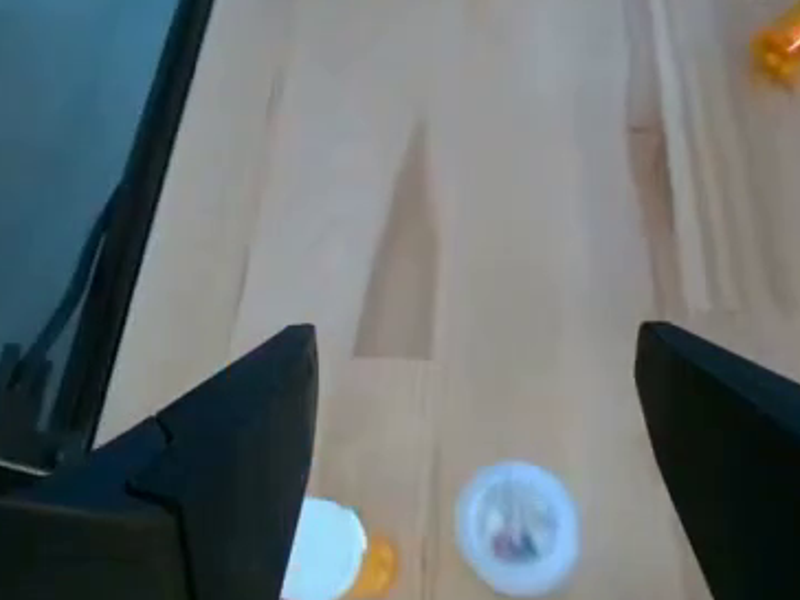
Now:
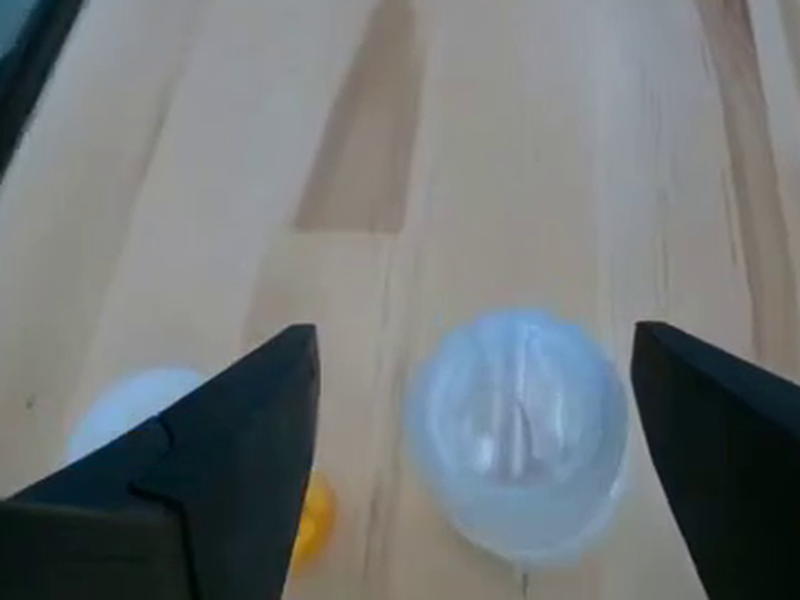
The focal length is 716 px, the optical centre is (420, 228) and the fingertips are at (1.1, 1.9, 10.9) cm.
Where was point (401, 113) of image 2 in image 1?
[424, 264]
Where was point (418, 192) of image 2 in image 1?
[440, 329]
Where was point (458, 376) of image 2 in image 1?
[485, 503]
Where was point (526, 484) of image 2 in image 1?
[528, 563]
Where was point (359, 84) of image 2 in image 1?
[392, 240]
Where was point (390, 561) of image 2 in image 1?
[436, 596]
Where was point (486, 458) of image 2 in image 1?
[504, 550]
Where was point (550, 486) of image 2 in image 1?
[542, 566]
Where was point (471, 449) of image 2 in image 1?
[495, 546]
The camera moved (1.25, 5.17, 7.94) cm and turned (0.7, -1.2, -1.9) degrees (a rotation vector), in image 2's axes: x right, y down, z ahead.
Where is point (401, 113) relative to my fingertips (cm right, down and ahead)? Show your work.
In image 1: (424, 264)
Lens distortion: small
Corrected for the turn = (424, 264) rotated by (-0.7, 1.2, 1.9) degrees = (438, 273)
Shift in y = 273 - 113 = 160 px
Pixels from centre = 273 - 228 = 45 px
Depth = (focal length × move down - pixels from centre × move ahead) / shift = (716 × 5.17 - 45 × 7.94) / 160 = (3701.72 - 357.3) / 160 = 3344.42 / 160 = 20.9 cm
Right of the camera = (x - centre x) × depth / focal length = (401 - 420) × 20.9 / 716 = -0.6 cm
Down from the camera = (y - centre y) × depth / focal length = (113 - 228) × 20.9 / 716 = -3.4 cm
From the fingertips = (right, down, depth) - fingertips = (-0.6, -3.4, 20.9) - (1.1, 1.9, 10.9) = (-1.7, -5.3, 10.0) cm
Would the fingertips close on that exact spot? no
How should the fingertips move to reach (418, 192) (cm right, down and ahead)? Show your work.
In image 1: (440, 329)
Lens distortion: small
Corrected for the turn = (440, 329) rotated by (-0.7, 1.2, 1.9) degrees = (452, 339)
Shift in y = 339 - 192 = 147 px
Pixels from centre = 339 - 228 = 111 px
Depth = (focal length × move down - pixels from centre × move ahead) / shift = (716 × 5.17 - 111 × 7.94) / 147 = (3701.72 - 881.34) / 147 = 2820.38 / 147 = 19.2 cm
Right of the camera = (x - centre x) × depth / focal length = (418 - 420) × 19.2 / 716 = -0.1 cm
Down from the camera = (y - centre y) × depth / focal length = (192 - 228) × 19.2 / 716 = -1.0 cm
From the fingertips = (right, down, depth) - fingertips = (-0.1, -1.0, 19.2) - (1.1, 1.9, 10.9) = (-1.2, -2.9, 8.3) cm
Would the fingertips close on that exact spot? no
